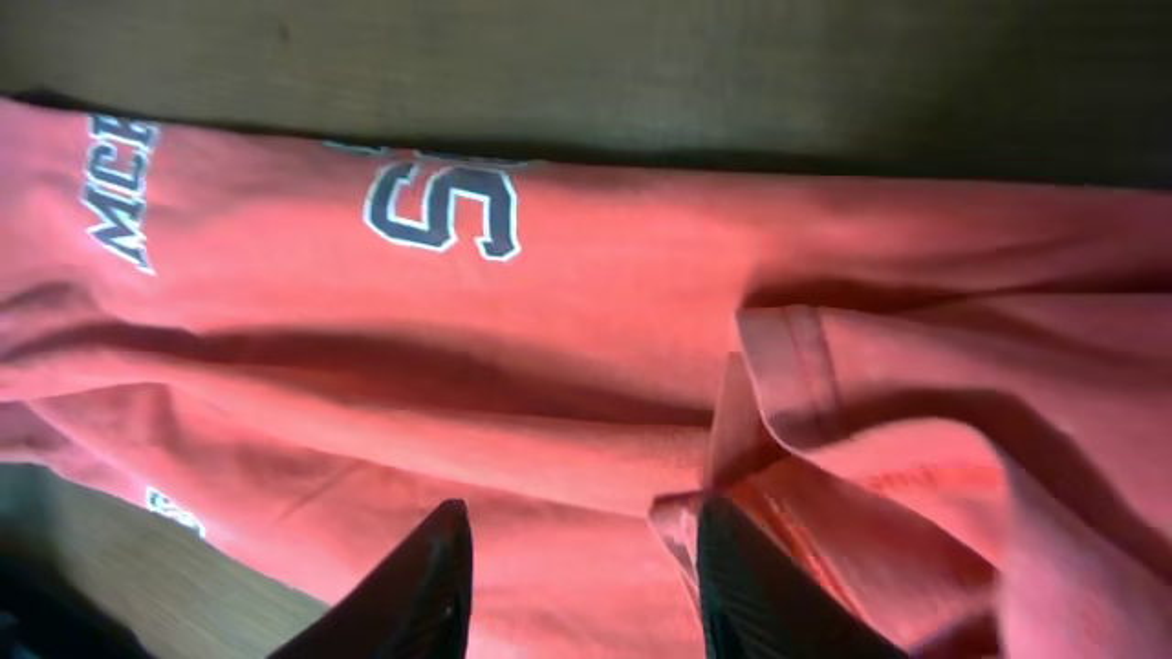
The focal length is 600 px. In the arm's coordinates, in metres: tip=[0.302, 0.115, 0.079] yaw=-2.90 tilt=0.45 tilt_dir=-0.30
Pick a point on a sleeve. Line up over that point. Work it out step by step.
Sleeve: pixel (804, 367)
Spot straight below the gripper: (691, 396)
Gap right in the image ≈ 0.030 m
Gap up in the image ≈ 0.017 m
Image right, in the arm's axes = (cos(yaw), sin(yaw)) = (cos(-2.90), sin(-2.90)) = (-0.971, -0.239)
Image up, in the arm's axes = (-sin(yaw), cos(yaw)) = (0.239, -0.971)
Move = gap right · image right + gap up · image up = 0.030 · (-0.971, -0.239) + 0.017 · (0.239, -0.971) = (-0.025, -0.024) m
Goal = tip + move = (0.302, 0.115) + (-0.025, -0.024) = (0.277, 0.091) m
Length of the move = √((-0.025)² + (-0.024)²) = 0.035 m
Lined up to begin with (within 0.02 m)? 0.035 ≥ 0.02, so no
